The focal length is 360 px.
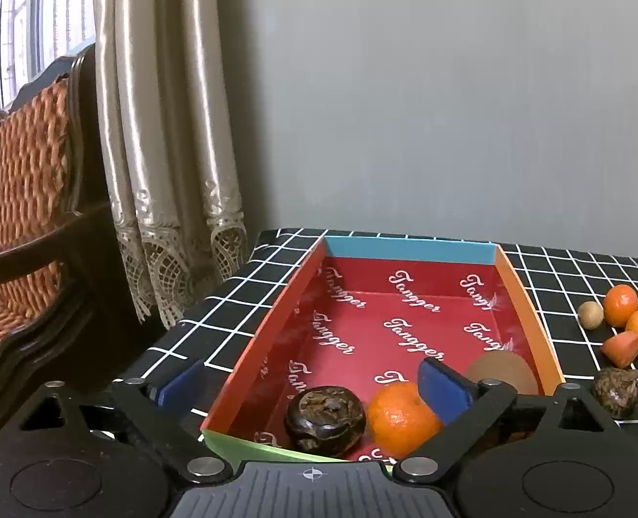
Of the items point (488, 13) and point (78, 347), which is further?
point (78, 347)

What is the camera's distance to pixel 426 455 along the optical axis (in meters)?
0.062

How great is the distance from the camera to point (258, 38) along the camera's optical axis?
1.630 feet

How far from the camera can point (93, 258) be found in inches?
21.59

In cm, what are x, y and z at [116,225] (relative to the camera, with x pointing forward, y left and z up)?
(50.3, 31.3, 5.5)

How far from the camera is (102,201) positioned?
56.0 centimetres

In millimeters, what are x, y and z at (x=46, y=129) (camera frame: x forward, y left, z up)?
(539, 539, 266)

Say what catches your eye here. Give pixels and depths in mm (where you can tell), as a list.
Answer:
- woven seat [7, 230]: 640 mm
- tangerine [403, 420]: 157 mm
- red-lined box [411, 250]: 321 mm
- brown kiwi [501, 373]
- dark wrinkled fruit [326, 420]: 173 mm

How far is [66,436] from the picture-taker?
57 millimetres

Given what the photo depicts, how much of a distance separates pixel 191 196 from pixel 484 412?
54.7cm

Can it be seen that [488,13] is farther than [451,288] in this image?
Yes

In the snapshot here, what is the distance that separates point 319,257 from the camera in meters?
0.320

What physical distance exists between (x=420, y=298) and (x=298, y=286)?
0.420 ft

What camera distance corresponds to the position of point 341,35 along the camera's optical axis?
1.494ft

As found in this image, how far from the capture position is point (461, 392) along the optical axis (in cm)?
10.0

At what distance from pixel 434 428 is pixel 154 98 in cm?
51.7

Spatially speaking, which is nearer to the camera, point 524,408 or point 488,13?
point 524,408

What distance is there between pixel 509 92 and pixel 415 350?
375 millimetres
